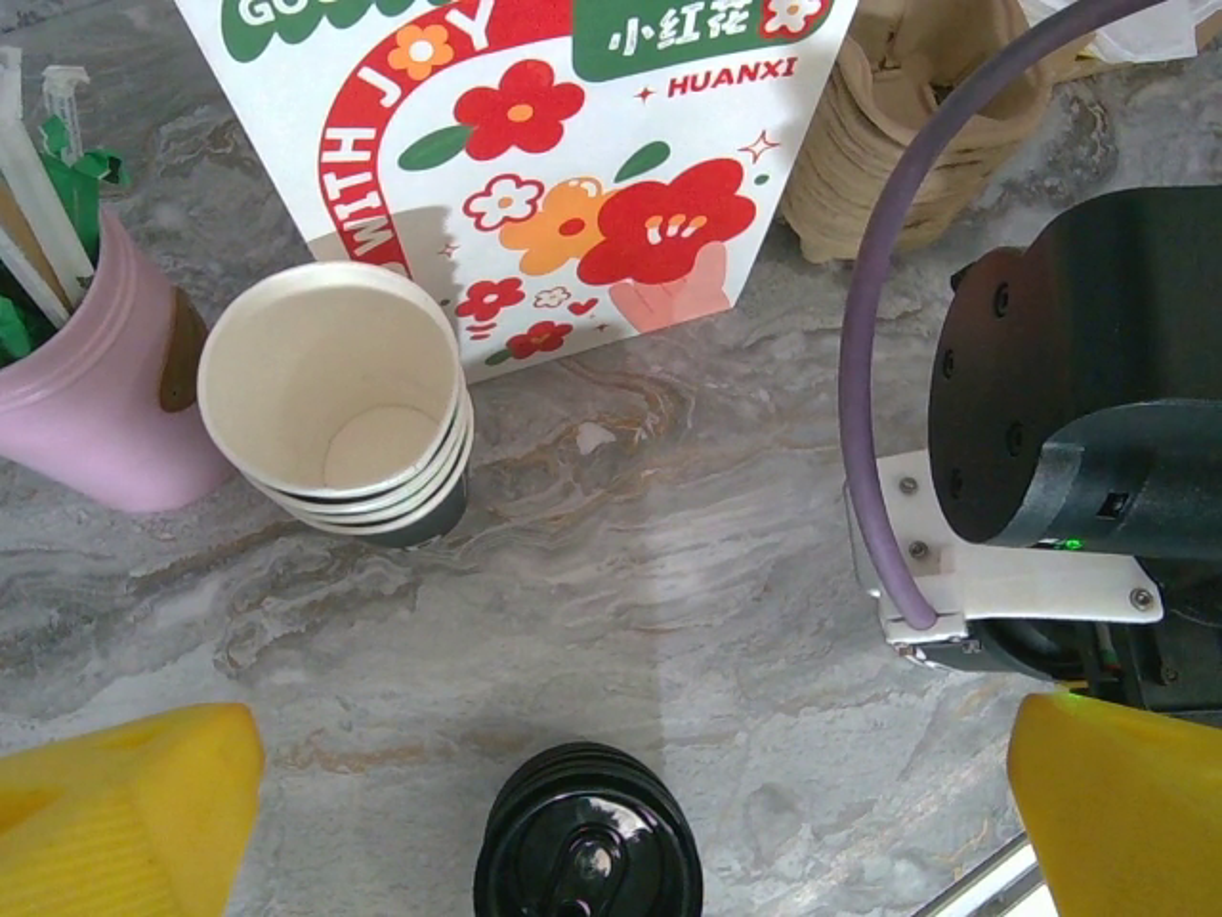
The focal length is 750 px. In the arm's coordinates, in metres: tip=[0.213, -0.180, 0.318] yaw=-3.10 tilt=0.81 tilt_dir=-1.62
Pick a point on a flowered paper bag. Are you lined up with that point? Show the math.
Flowered paper bag: pixel (566, 163)
Where the gripper would land if it went straight down: (577, 739)
Offset right in the image: about -0.013 m
Offset up in the image: about 0.212 m
Image right, in the arm's axes = (cos(yaw), sin(yaw)) = (cos(-3.10), sin(-3.10)) = (-0.999, -0.042)
Image up, in the arm's axes = (-sin(yaw), cos(yaw)) = (0.042, -0.999)
Move = offset right * image right + offset up * image up = -0.013 * (-0.999, -0.042) + 0.212 * (0.042, -0.999) = (0.022, -0.211) m
Target = tip + move = (0.213, -0.180) + (0.022, -0.211) = (0.235, -0.391) m
Distance to move = sqrt(0.022^2 + (-0.211)^2) = 0.212 m
Lined up (within 0.02 m)? 0.212 >= 0.02, so no
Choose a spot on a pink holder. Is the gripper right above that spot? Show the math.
Pink holder: pixel (100, 411)
Where the gripper would land if it went straight down: (577, 739)
Offset right in the image: about -0.196 m
Offset up in the image: about 0.121 m
Image right, in the arm's axes = (cos(yaw), sin(yaw)) = (cos(-3.10), sin(-3.10)) = (-0.999, -0.042)
Image up, in the arm's axes = (-sin(yaw), cos(yaw)) = (0.042, -0.999)
Move = offset right * image right + offset up * image up = -0.196 * (-0.999, -0.042) + 0.121 * (0.042, -0.999) = (0.201, -0.113) m
Target = tip + move = (0.213, -0.180) + (0.201, -0.113) = (0.414, -0.293) m
Distance to move = sqrt(0.201^2 + (-0.113)^2) = 0.231 m
Lined up (within 0.02 m)? 0.231 >= 0.02, so no
